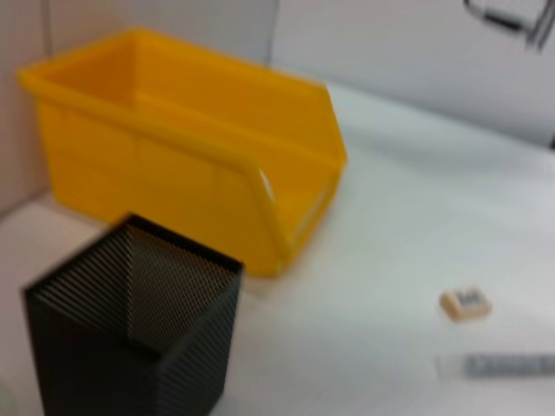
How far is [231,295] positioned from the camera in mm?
253

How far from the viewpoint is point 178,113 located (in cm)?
47.9

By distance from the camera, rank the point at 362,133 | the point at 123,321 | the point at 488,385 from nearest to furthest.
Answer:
the point at 123,321 < the point at 488,385 < the point at 362,133

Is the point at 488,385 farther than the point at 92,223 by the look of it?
No

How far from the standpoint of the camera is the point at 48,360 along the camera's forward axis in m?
0.244

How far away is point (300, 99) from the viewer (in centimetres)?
42.7

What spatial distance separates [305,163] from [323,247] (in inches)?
2.88

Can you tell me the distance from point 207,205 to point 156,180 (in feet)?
0.135

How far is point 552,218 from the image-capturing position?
1.744 ft

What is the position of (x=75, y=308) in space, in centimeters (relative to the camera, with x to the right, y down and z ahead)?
(-9.7, 4.8, 26.2)

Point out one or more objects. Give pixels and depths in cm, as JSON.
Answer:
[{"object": "trash can", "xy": [192, 173], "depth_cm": 35.4}, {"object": "eraser", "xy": [466, 303], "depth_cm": 40.6}, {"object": "grey stick", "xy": [503, 367], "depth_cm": 36.9}, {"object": "pen holder", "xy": [131, 339], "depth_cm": 32.6}]

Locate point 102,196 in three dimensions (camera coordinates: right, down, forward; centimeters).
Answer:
(-13.0, -1.1, 40.8)

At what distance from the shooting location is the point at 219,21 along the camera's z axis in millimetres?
613

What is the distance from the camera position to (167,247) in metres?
0.275

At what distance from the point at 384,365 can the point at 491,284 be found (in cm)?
14.0

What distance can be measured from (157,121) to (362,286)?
0.200 m

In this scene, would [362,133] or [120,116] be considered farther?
[362,133]

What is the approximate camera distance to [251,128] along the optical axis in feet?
1.503
